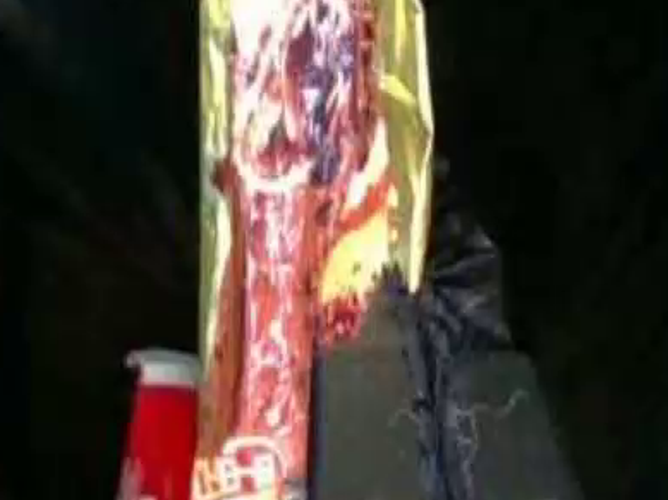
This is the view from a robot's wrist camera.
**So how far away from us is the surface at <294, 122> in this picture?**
Looks like 13.8 centimeters.

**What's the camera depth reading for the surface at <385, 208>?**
Around 13.5 centimeters.

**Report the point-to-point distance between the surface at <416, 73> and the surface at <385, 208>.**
Just about 1.8 centimeters.

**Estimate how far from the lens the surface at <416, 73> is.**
13.8 centimeters or so.

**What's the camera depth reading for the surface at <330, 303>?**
13.2 centimeters or so.

